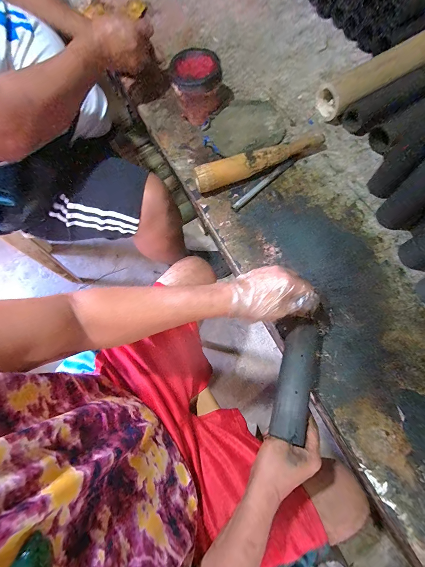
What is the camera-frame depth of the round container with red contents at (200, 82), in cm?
56.3
